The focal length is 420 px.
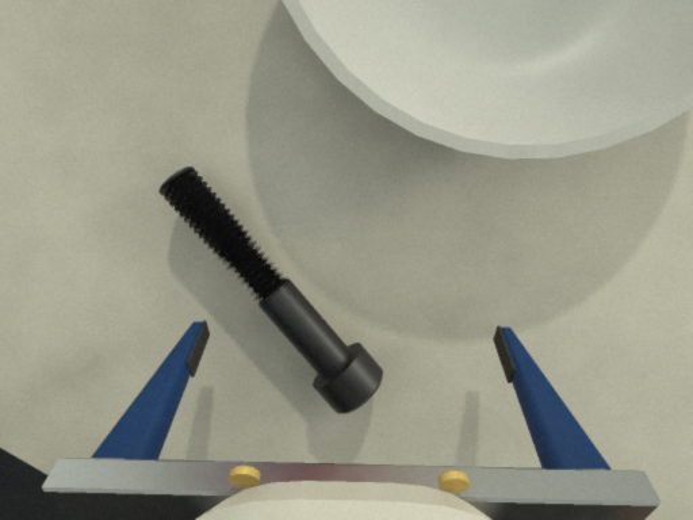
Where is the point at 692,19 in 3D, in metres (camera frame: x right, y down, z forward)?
(0.082, -0.057, 0.099)

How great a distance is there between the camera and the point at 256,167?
124mm

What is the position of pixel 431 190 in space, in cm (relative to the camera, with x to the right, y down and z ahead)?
(2.5, -2.1, 12.4)

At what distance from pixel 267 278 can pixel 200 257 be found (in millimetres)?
27

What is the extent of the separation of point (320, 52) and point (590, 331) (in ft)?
0.37

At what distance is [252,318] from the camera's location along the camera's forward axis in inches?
5.19

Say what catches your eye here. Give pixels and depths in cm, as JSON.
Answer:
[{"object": "bolt", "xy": [280, 297], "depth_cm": 11.5}]

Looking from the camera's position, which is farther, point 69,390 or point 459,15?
point 69,390

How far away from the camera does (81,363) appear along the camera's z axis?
0.445 feet

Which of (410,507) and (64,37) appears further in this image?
(64,37)

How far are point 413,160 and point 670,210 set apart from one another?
0.08 meters

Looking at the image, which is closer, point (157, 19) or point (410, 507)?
point (410, 507)

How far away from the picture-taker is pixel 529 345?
0.432ft

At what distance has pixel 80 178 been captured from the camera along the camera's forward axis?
126 mm

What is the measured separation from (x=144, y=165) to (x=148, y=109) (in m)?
0.02

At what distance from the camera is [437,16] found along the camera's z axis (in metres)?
0.11

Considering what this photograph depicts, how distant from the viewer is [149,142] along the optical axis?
4.86 inches

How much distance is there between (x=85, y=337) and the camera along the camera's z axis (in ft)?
0.44
